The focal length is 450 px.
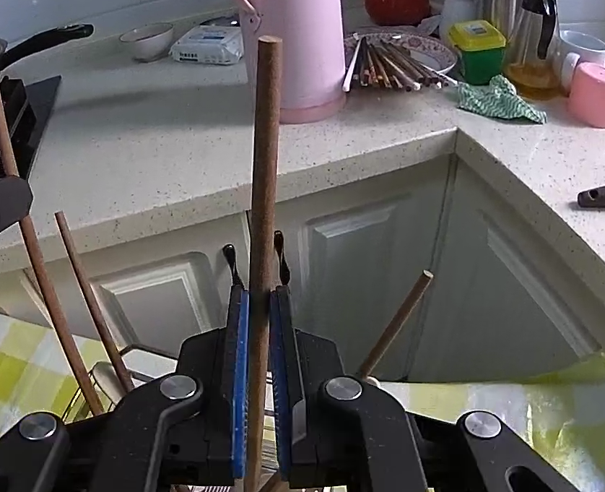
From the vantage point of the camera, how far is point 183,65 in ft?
2.435

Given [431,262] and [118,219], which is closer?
[118,219]

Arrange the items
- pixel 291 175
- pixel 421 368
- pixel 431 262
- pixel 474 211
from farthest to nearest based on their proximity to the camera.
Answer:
pixel 421 368
pixel 431 262
pixel 474 211
pixel 291 175

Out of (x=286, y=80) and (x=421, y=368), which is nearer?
(x=286, y=80)

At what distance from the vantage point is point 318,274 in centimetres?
66.0

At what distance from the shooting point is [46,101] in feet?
2.249

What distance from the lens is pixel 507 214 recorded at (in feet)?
1.714

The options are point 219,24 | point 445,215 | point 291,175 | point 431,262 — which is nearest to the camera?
point 291,175

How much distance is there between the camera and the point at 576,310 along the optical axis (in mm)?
436

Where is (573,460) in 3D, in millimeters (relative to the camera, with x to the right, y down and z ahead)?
(249, 201, 317)

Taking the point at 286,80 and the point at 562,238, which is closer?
the point at 562,238

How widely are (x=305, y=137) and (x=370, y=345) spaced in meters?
0.478

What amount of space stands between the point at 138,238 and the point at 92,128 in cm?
22.0

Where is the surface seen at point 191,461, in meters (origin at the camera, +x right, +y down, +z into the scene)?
(-0.018, 0.037, 0.068)

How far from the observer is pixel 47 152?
558 millimetres

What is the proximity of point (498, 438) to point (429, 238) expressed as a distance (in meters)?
0.650

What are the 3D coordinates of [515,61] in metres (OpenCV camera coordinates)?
(0.323, -0.258, 0.563)

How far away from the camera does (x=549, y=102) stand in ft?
1.855

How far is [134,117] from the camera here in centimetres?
60.9

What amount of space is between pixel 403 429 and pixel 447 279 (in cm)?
68.1

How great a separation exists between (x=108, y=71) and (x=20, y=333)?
1.832ft

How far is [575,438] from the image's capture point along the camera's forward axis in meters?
0.332

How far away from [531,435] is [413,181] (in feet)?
1.215
